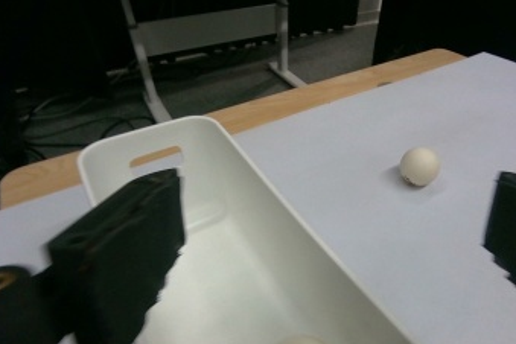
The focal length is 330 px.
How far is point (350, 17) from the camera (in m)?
2.715
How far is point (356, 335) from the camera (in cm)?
17.3
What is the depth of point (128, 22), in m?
1.406
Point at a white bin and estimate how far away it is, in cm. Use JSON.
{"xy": [261, 288], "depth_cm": 25.3}
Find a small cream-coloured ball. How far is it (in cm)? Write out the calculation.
Pixel: (419, 166)
Edges: (399, 166), (439, 166)
Apparent span = 439 - 399 = 40 px
Real span ≈ 3.9 cm
Depth = focal length · real span / apparent span = 330 · 3.9 / 40 = 32.2 cm
